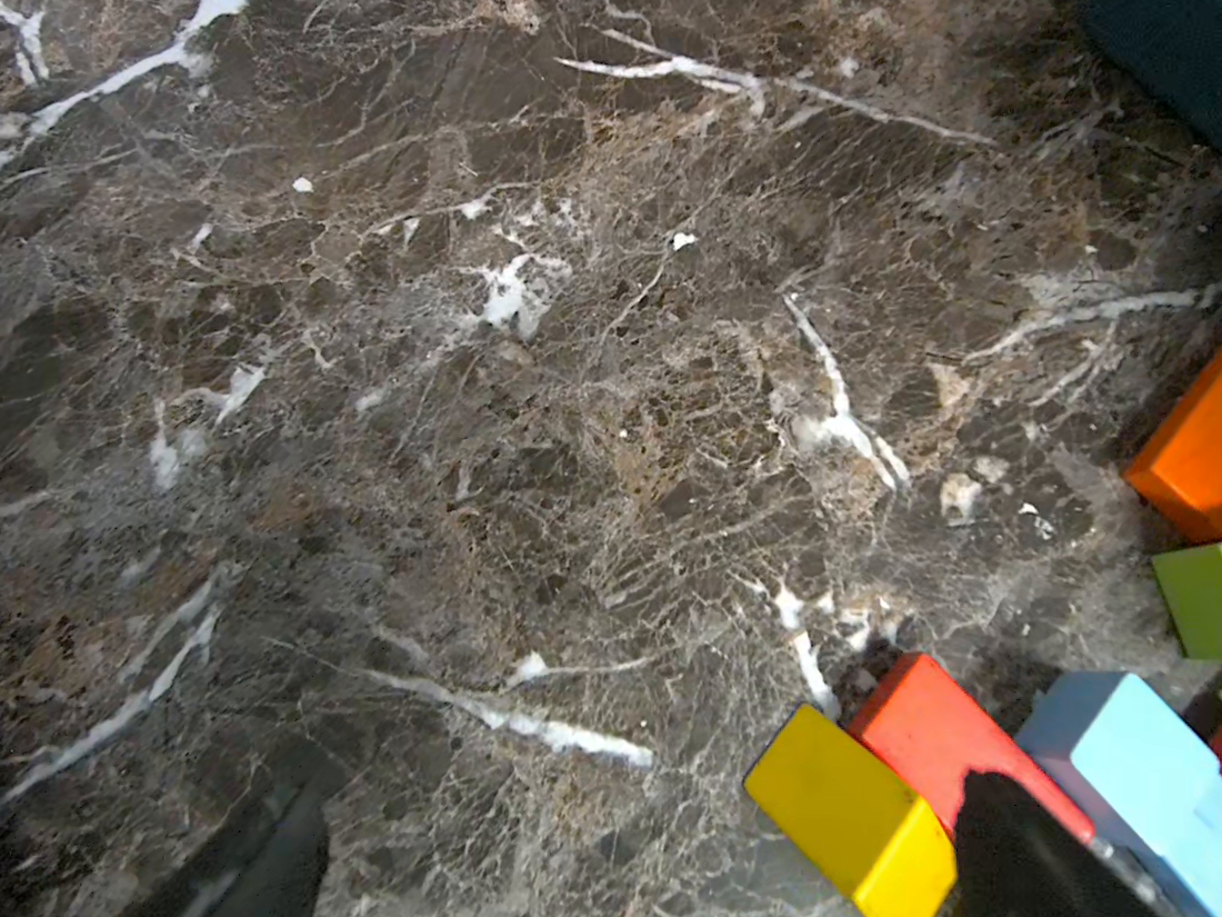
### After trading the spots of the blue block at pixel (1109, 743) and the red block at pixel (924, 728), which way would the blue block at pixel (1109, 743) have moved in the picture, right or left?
left

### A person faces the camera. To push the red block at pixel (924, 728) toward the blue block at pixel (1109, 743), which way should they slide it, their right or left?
left

